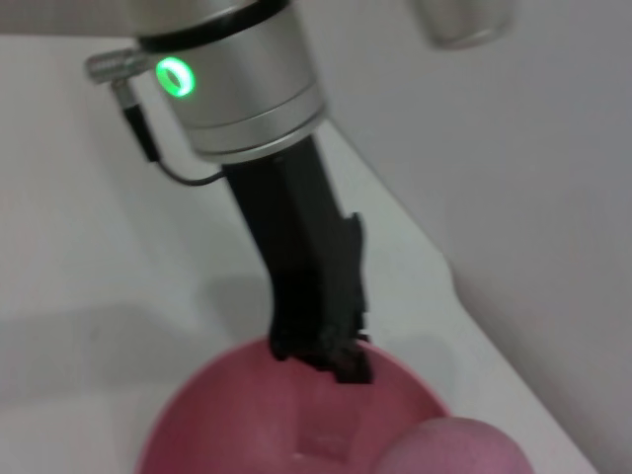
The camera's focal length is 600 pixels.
[request] Tell me how far into the scene the spot at pixel (x=374, y=32) sits, measured from the camera. Give it in inches.
[reply] Approximately 23 in
[request] Can you measure the spot at pixel (x=374, y=32) to the spot at pixel (x=406, y=201)? Give it in inches.
[reply] Approximately 7 in
[request] Which of the spot at pixel (x=406, y=201) or the spot at pixel (x=590, y=84) is the shorter distance from the camera?
[reply] The spot at pixel (x=590, y=84)
[request] Between the spot at pixel (x=590, y=84) and the spot at pixel (x=27, y=343), what's the distance? Give it in inches.
[reply] Approximately 16 in
[request] Which is nearest the camera out of the spot at pixel (x=563, y=317) and the spot at pixel (x=93, y=329)?
[reply] The spot at pixel (x=93, y=329)
[request] Distance of the spot at pixel (x=27, y=343) from the lens? Give it in inches.
[reply] Approximately 14 in
